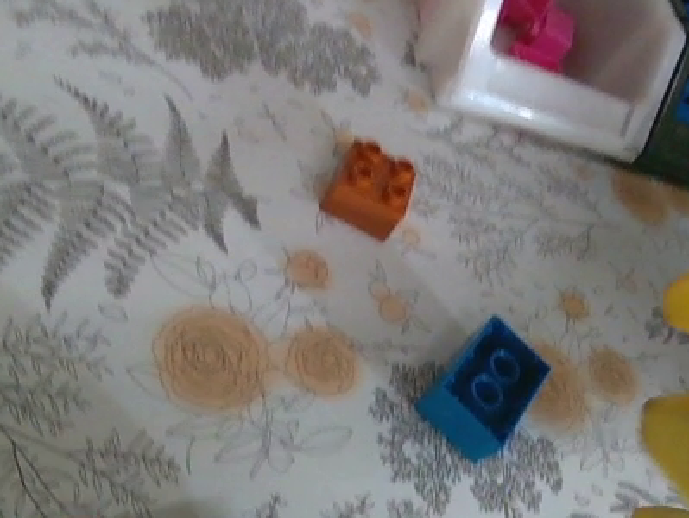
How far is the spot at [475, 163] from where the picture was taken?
35.4 cm, roughly.
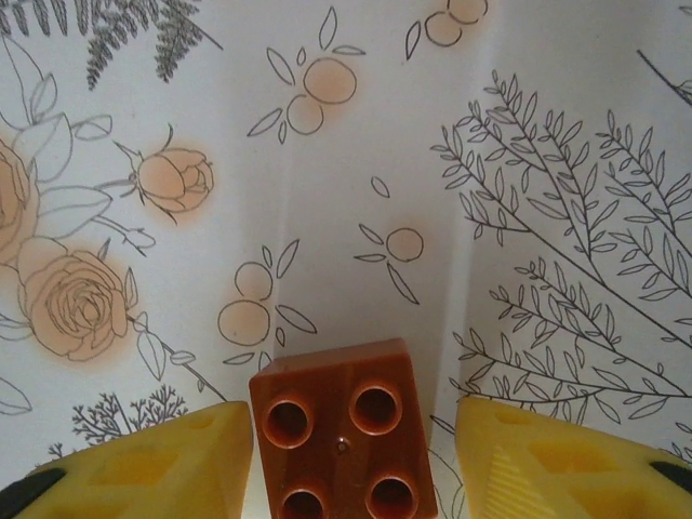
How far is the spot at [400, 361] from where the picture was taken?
7.9 cm, roughly.
